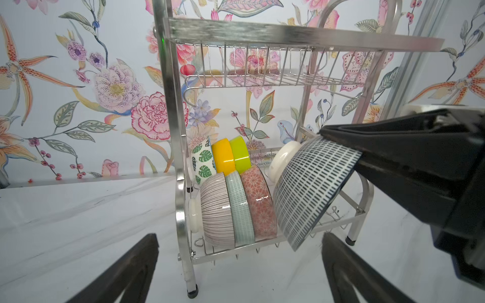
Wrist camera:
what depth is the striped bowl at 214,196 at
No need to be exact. Around 24 centimeters
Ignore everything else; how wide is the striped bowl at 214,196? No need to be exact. Around 4 centimeters
